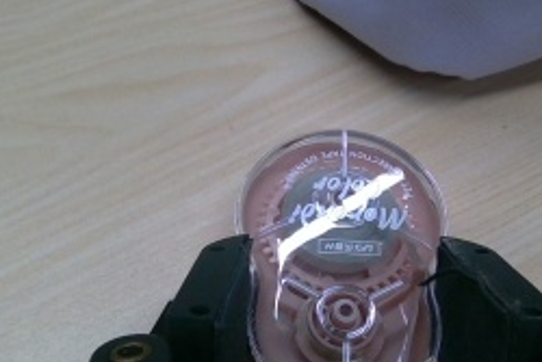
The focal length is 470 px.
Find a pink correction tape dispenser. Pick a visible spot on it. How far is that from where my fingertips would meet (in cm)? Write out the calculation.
Where the fingertips would meet: at (346, 283), depth ≈ 11.4 cm
Pink correction tape dispenser: at (339, 213), depth ≈ 10.0 cm
Ahead = object depth − fingertip depth = 10.0 − 11.4 = -1.4 cm
Right of the fingertips ≈ -0.3 cm
Down from the fingertips ≈ -1.6 cm
Distance = √(ahead² + right² + down²) = √((-1.4)² + (-0.3)² + (-1.6)²) = 2.1 cm
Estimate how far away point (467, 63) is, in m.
0.145
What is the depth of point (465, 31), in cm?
13.8
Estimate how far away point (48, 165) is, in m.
0.139
